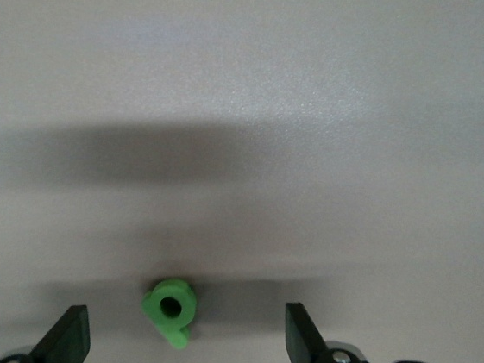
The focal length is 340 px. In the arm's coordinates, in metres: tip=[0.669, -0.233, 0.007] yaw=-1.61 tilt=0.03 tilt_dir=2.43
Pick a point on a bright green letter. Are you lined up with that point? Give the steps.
Bright green letter: pixel (169, 309)
Where the gripper would land: (187, 309)
Offset right in the image ≈ -0.010 m
Offset up in the image ≈ -0.002 m
Image right, in the arm's axes = (cos(yaw), sin(yaw)) = (cos(-1.61), sin(-1.61)) = (-0.039, -0.999)
Image up, in the arm's axes = (-sin(yaw), cos(yaw)) = (0.999, -0.039)
Move = offset right × image right + offset up × image up = -0.010 × (-0.039, -0.999) + (-0.002) × (0.999, -0.039) = (-0.002, 0.010) m
Goal = tip + move = (0.669, -0.233) + (-0.002, 0.010) = (0.667, -0.223) m
Distance to move = √((-0.002)² + 0.010²) = 0.010 m
Lined up (within 0.02 m)? 0.010 < 0.02, so yes
